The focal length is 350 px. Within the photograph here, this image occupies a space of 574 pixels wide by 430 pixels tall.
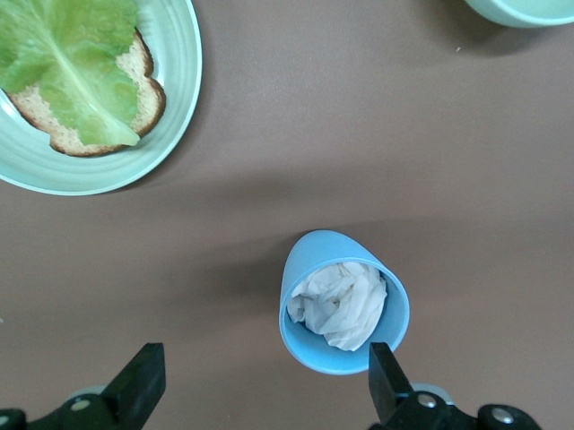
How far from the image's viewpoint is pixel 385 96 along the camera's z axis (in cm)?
27.9

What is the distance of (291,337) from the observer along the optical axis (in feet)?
0.73

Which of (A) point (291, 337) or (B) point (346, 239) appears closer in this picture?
(A) point (291, 337)

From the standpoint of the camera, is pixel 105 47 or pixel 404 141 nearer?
pixel 105 47

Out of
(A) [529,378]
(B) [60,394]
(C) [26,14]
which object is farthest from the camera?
(A) [529,378]

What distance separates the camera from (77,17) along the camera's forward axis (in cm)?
22.4

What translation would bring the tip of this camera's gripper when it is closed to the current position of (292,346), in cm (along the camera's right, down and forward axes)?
(1.2, 1.7, 5.1)

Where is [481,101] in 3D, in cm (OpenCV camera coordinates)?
(15.8, -9.7, 28.5)

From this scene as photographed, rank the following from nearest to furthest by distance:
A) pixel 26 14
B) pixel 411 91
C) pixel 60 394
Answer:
1. pixel 26 14
2. pixel 411 91
3. pixel 60 394

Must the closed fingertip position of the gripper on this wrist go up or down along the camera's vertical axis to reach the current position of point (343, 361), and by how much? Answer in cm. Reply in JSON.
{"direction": "down", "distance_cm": 3.2}

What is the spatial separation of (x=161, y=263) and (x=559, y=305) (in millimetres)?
378

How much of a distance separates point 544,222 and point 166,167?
0.34 m

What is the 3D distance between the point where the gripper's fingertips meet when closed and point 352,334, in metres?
0.09

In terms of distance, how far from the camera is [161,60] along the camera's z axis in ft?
0.84

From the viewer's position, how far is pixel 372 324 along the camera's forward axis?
0.769ft

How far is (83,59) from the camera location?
0.747 feet

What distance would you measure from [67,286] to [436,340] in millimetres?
343

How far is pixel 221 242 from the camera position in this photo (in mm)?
299

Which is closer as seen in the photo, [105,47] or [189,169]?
[105,47]

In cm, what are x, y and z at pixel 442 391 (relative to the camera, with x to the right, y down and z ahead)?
(15.0, 17.0, 33.9)

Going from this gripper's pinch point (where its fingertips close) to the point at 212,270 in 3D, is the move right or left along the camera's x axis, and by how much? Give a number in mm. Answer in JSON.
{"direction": "left", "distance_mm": 58}

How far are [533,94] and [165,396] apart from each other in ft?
1.40

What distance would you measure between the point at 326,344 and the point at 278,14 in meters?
0.24

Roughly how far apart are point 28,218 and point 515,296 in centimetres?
44.1

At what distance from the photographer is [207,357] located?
0.33 m

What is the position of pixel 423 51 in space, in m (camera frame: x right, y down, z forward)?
(0.106, -0.133, 0.273)

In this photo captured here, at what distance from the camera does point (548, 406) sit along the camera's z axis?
364 millimetres
